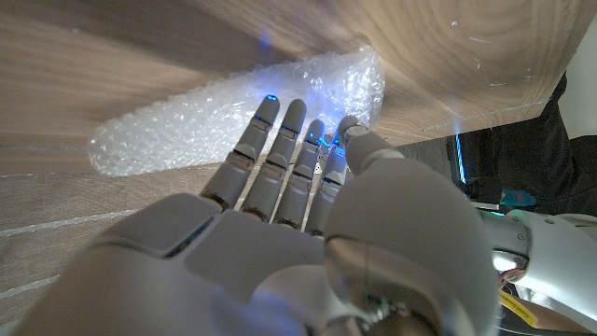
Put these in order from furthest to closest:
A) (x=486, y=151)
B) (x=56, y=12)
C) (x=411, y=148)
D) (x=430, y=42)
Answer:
(x=411, y=148)
(x=486, y=151)
(x=430, y=42)
(x=56, y=12)

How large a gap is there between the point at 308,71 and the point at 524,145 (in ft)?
4.080

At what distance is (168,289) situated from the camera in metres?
0.050

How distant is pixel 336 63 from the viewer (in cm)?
13.4

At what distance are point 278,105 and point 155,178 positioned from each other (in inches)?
23.63

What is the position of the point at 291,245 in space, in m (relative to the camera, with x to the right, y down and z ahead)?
(-0.003, 0.020, 0.065)

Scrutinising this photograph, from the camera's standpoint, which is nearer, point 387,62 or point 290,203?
point 290,203

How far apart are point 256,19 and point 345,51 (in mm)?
61

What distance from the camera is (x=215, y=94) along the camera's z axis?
162 mm

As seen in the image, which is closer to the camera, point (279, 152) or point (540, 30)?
point (279, 152)

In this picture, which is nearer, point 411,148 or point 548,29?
point 548,29

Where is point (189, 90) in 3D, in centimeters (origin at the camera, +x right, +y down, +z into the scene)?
(-9.1, -6.4, 16.7)

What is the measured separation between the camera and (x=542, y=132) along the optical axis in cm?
86.6

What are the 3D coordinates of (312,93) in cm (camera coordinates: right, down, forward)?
(0.8, -5.3, 14.5)

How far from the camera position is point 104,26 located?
0.100 meters

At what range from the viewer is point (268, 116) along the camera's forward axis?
0.127m

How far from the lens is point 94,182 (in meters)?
0.497

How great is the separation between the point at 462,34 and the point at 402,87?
77 millimetres

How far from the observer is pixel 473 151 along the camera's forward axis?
1.419 metres

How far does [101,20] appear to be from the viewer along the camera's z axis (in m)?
0.096

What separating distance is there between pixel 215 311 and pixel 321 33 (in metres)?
0.136

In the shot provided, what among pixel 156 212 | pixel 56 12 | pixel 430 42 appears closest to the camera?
pixel 156 212

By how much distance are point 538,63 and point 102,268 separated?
35.0 centimetres
